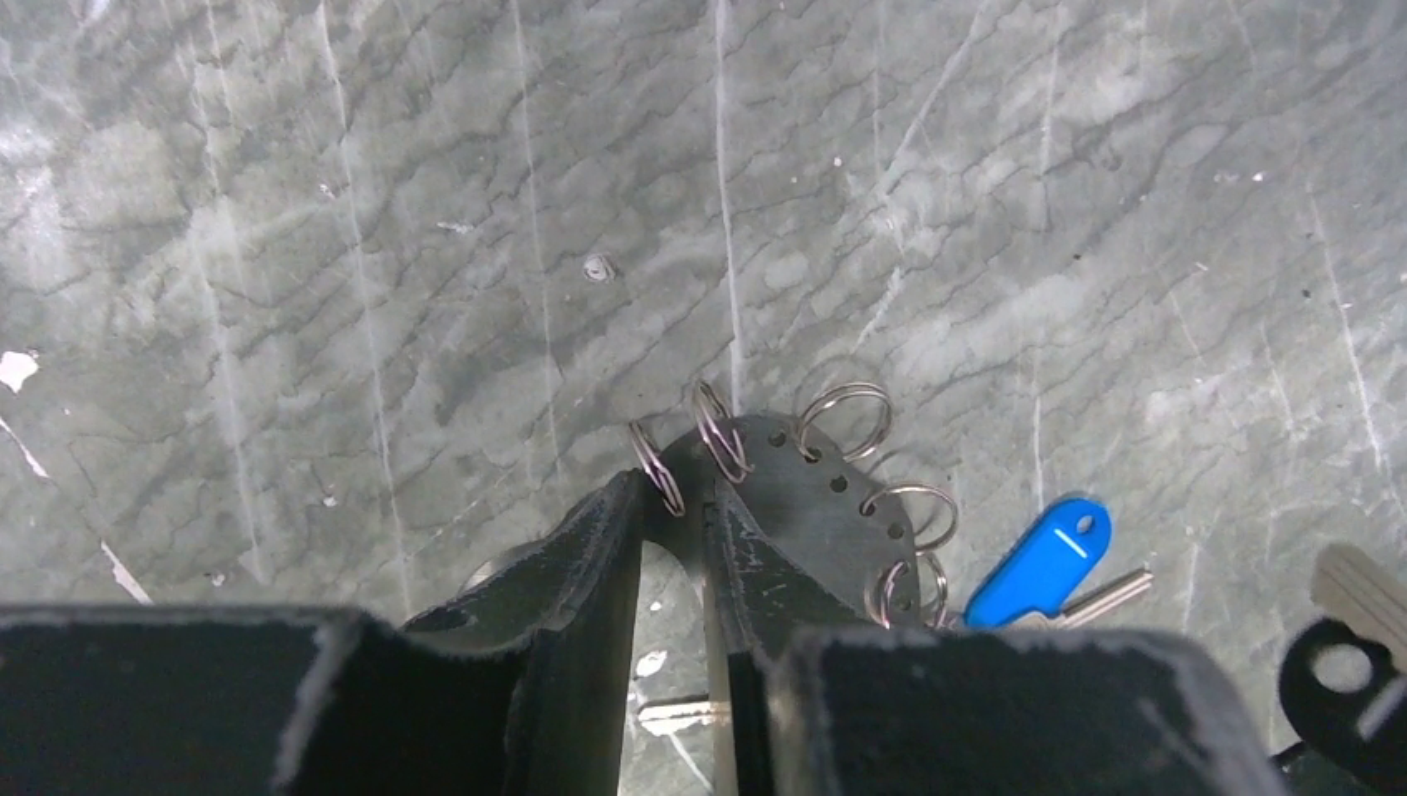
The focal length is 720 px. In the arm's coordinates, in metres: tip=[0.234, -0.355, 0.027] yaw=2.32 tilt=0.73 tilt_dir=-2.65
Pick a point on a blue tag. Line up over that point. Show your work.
Blue tag: pixel (1036, 554)
Spot straight below the gripper: (662, 468)
Offset right in the image ~ 0.097 m
Offset up in the image ~ -0.028 m
Image right, in the arm's axes = (cos(yaw), sin(yaw)) = (cos(2.32), sin(2.32)) = (-0.681, 0.732)
Image up, in the arm's axes = (-sin(yaw), cos(yaw)) = (-0.732, -0.681)
Move = offset right * image right + offset up * image up = 0.097 * (-0.681, 0.732) + (-0.028) * (-0.732, -0.681) = (-0.046, 0.090) m
New position = tip + move = (0.234, -0.355) + (-0.046, 0.090) = (0.188, -0.265) m
Distance to move = sqrt((-0.046)**2 + 0.090**2) = 0.101 m
Lined up before moving (within 0.02 m)? 0.101 >= 0.02, so no
